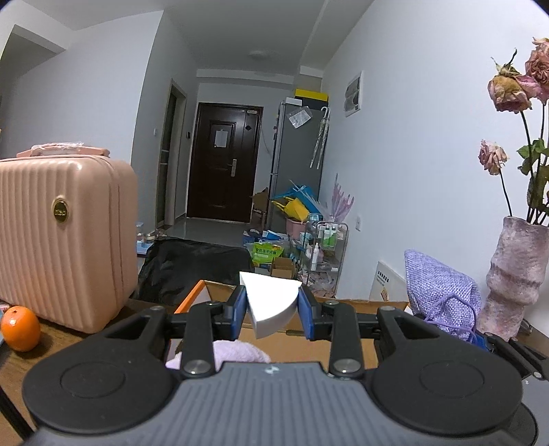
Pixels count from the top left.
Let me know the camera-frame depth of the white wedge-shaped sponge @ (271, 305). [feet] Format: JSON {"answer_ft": 0.4}
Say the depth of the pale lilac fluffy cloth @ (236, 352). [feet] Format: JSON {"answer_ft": 0.6}
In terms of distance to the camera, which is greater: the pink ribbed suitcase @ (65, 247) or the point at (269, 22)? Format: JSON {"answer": "point at (269, 22)"}
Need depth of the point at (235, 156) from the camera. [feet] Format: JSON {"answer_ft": 14.5}
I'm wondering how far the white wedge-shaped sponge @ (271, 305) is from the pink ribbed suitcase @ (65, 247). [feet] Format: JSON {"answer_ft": 0.8}
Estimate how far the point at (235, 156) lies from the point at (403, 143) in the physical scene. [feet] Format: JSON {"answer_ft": 11.8}
